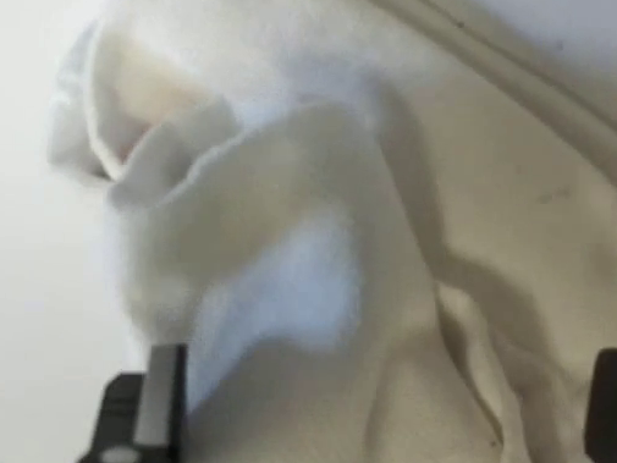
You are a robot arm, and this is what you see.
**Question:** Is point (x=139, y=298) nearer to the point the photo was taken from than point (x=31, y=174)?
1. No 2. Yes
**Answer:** 2. Yes

